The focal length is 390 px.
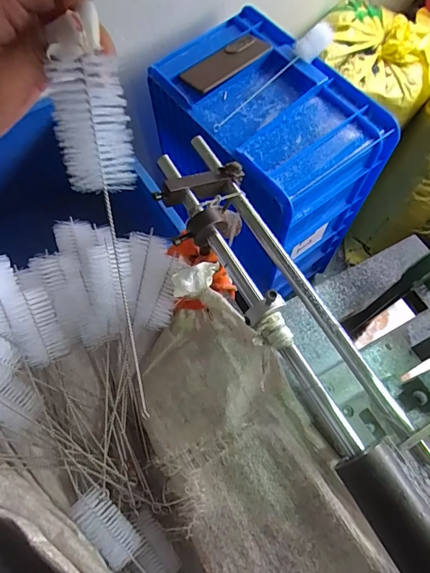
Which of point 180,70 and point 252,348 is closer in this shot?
point 252,348

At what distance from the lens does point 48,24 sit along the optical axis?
0.204 metres

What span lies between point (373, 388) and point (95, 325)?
0.899 ft

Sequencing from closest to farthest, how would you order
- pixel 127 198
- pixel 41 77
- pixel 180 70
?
1. pixel 41 77
2. pixel 127 198
3. pixel 180 70

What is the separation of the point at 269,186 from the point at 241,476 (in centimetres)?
42.5

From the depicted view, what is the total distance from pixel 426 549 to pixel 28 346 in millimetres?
362

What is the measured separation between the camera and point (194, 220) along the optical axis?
38.5 cm

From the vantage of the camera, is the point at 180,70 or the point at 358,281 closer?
the point at 358,281

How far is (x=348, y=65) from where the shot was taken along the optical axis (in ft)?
3.036

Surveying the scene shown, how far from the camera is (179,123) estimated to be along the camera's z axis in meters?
0.755

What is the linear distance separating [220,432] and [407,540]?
0.618 feet

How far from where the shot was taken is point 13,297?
1.246 ft

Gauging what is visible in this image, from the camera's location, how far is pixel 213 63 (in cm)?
75.0

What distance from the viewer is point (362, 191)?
0.802m

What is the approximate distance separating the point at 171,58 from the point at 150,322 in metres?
0.616

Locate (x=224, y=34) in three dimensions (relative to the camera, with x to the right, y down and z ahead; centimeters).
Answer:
(1.9, -51.8, 81.2)

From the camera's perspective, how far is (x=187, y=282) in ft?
1.303

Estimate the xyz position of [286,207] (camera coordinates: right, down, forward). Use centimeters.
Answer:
(11.6, -13.0, 64.3)

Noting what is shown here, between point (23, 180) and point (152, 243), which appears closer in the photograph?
point (152, 243)

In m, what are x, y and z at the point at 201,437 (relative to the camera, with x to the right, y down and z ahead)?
(-0.014, 0.158, 0.412)

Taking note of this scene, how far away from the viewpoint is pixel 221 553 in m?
0.373

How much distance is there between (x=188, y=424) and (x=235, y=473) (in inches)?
2.65

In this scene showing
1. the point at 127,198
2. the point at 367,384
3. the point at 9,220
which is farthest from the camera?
the point at 9,220
